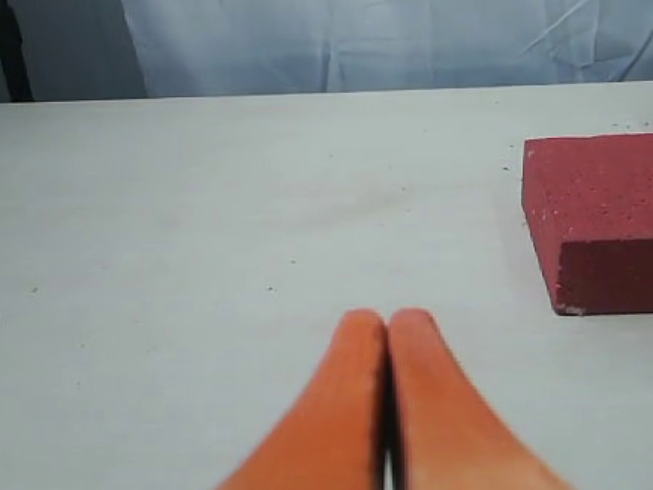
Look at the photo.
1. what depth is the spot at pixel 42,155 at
about 0.629 meters
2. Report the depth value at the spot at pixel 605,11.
about 0.669 meters
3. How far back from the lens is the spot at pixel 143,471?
about 0.354 meters
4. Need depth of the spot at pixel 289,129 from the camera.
about 0.635 meters
